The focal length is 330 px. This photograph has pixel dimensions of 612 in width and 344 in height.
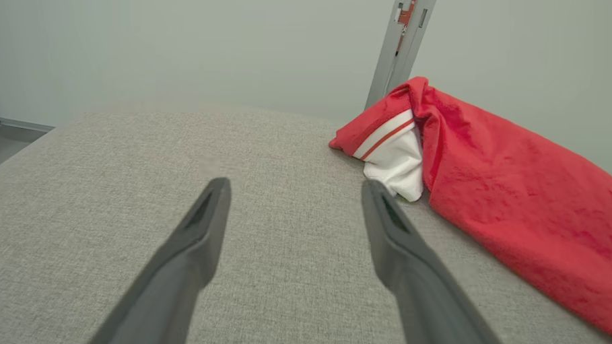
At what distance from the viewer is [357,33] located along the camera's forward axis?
0.684m

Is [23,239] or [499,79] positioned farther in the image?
[499,79]

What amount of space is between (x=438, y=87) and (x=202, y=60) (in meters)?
0.523

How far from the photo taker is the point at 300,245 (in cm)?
24.5

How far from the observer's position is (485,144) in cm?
29.6

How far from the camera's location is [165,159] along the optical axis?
1.008ft

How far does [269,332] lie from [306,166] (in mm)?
176

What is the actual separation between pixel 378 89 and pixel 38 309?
70.1 centimetres

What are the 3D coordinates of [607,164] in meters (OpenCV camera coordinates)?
(0.720, -0.018, 0.808)

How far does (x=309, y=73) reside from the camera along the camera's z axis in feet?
2.394

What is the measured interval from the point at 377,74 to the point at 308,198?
519mm

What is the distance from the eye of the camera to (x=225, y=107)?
0.439 metres

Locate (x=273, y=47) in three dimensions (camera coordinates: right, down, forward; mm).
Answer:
(-70, -268, 704)

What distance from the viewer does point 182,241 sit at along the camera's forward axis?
7.8 cm

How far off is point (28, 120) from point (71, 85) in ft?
0.630

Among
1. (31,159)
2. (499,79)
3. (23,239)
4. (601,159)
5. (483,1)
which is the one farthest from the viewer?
(601,159)

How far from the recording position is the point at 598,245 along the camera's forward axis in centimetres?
26.4

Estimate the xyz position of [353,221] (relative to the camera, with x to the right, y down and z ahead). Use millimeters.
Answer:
(39, 41, 276)

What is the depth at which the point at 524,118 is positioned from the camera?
759 millimetres

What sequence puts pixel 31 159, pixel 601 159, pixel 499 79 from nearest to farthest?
pixel 31 159 → pixel 499 79 → pixel 601 159

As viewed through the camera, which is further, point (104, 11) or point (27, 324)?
point (104, 11)

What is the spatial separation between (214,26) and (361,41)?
311 millimetres

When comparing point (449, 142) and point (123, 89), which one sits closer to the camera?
point (449, 142)
